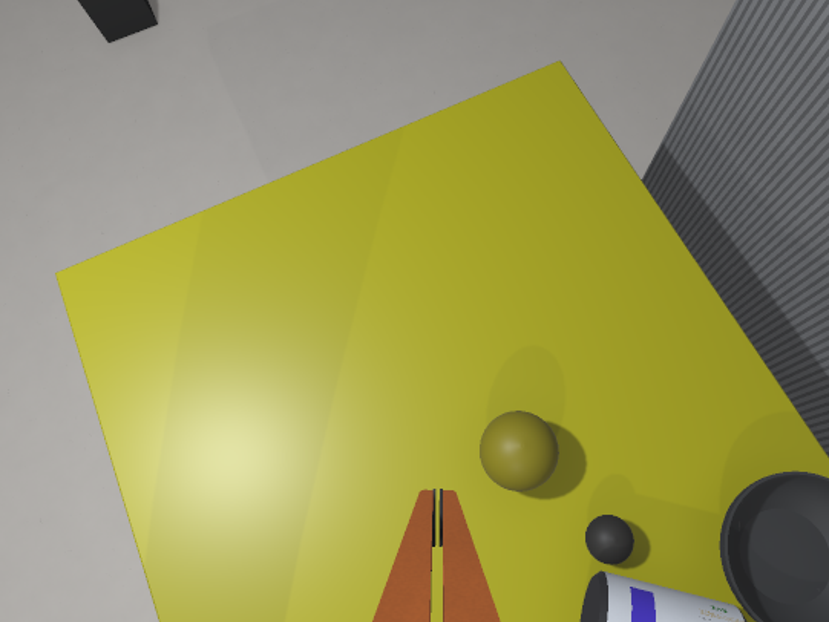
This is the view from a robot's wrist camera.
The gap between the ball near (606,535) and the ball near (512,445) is 5.0 centimeters.
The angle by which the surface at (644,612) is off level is 28 degrees.
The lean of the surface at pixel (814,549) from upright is 90 degrees.
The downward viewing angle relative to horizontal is 70 degrees.
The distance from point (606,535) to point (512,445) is 10.5 centimeters.
